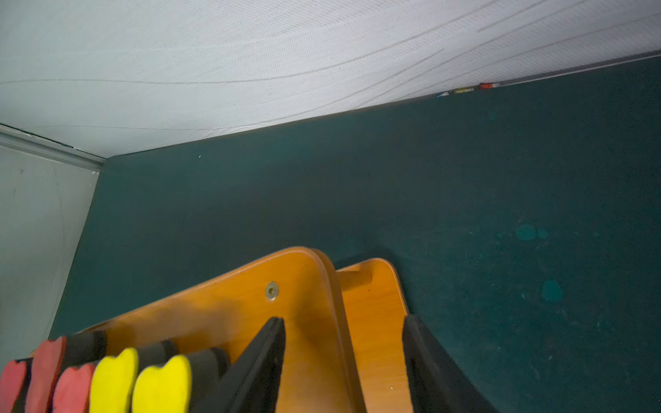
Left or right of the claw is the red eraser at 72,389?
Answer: left
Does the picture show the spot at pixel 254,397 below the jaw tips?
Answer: yes
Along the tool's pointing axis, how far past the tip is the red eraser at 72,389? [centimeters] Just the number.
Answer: 0.9
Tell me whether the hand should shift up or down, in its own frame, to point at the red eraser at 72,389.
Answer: down
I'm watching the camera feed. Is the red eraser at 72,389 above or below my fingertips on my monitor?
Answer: below
